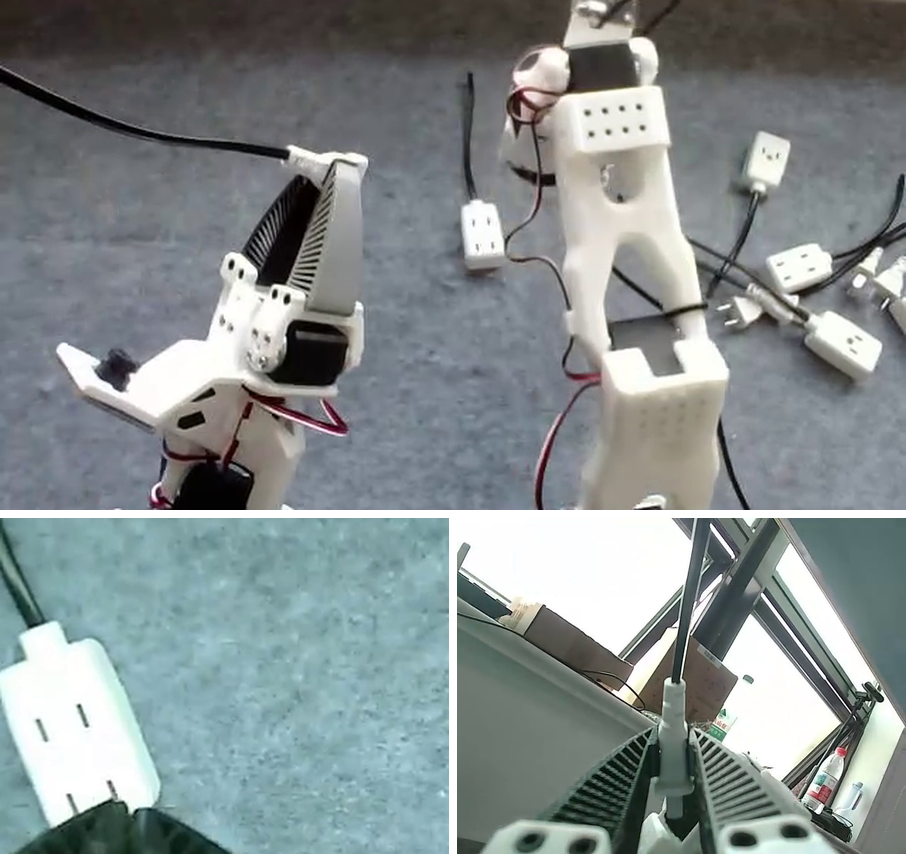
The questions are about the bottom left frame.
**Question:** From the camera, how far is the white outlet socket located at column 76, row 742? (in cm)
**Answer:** I'd say 19.2 centimeters.

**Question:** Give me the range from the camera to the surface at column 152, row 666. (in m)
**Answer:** It's about 0.205 meters away.

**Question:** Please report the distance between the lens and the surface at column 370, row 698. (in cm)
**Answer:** Approximately 20.7 centimeters.

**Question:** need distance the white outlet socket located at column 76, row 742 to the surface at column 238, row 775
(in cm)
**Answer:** approx 4.8 centimeters

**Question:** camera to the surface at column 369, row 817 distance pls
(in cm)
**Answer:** The camera is 21.6 centimeters from the surface at column 369, row 817.

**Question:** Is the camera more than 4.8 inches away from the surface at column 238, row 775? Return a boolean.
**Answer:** True

